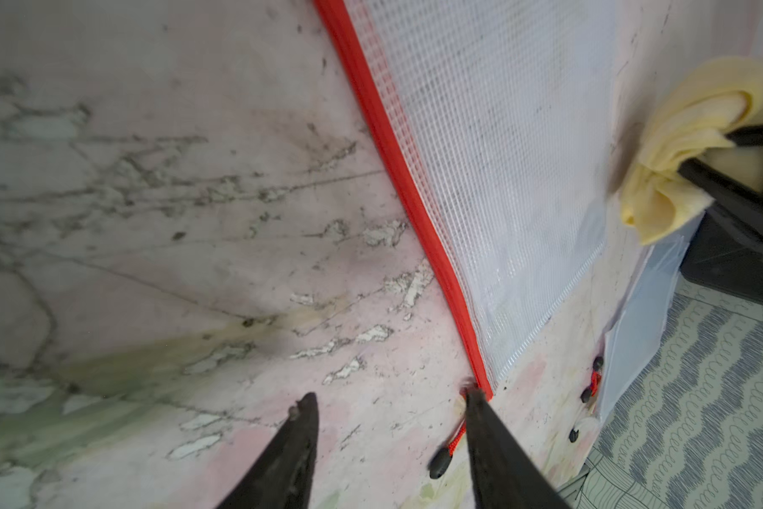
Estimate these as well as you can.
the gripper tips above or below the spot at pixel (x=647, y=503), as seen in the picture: Above.
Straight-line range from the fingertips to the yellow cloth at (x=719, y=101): 23 cm.
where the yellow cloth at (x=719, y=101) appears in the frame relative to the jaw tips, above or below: Above.
